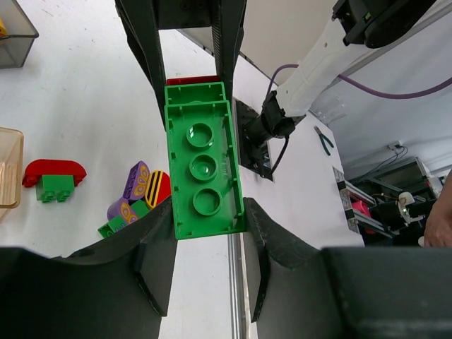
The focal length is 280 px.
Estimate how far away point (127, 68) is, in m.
0.498
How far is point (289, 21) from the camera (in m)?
0.750
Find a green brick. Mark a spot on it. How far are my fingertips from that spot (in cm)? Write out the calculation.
Where the fingertips would meet: at (210, 203), depth: about 14.9 cm
Green brick: at (52, 187), depth: about 30.4 cm
Forward = object depth - fingertip depth = 30.4 - 14.9 = 15.5 cm
Right of the fingertips: about -18.0 cm
Down from the fingertips: about 0.0 cm
Straight-line distance = sqrt(forward^2 + right^2 + down^2) = sqrt(15.5^2 + (-18.0)^2 + 0.0^2) = 23.8 cm
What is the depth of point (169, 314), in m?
0.369
